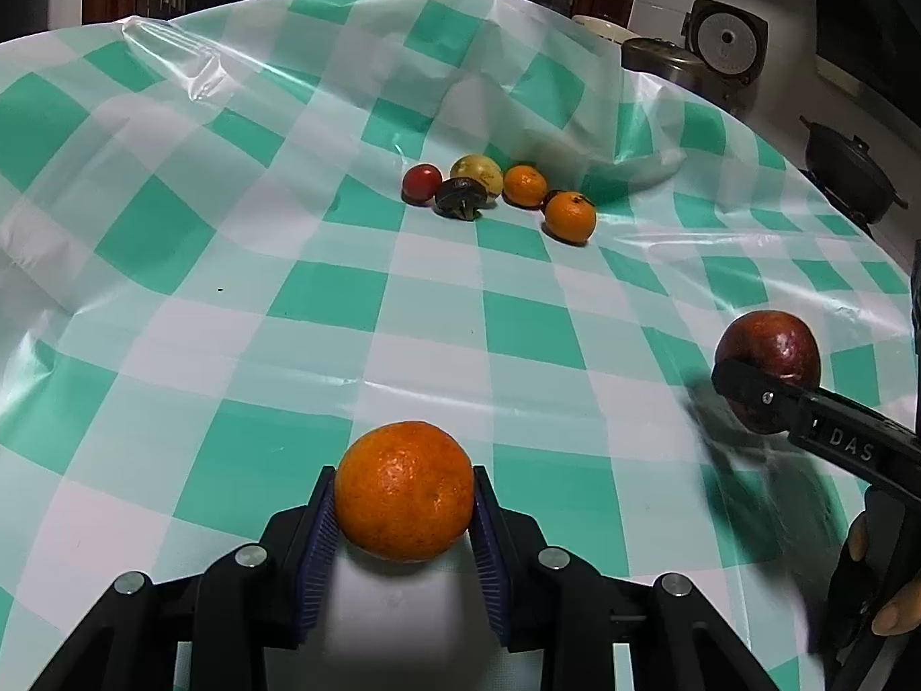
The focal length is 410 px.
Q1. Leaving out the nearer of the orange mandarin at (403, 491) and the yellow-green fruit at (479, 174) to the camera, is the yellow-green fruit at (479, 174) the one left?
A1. yes

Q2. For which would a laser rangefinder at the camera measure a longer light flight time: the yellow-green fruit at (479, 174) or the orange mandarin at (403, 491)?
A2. the yellow-green fruit

